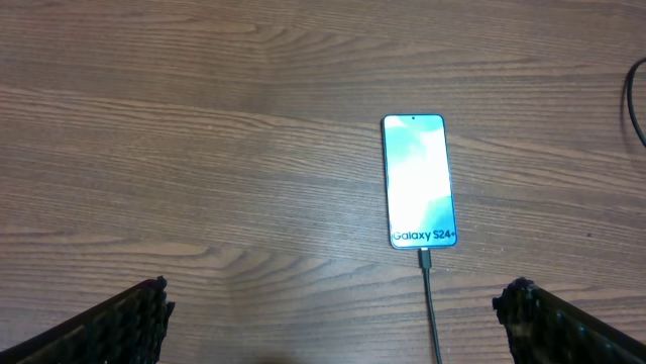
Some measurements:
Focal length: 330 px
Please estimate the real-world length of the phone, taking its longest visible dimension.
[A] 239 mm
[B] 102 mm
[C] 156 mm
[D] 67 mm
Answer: C
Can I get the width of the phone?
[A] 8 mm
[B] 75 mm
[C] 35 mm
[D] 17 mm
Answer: B
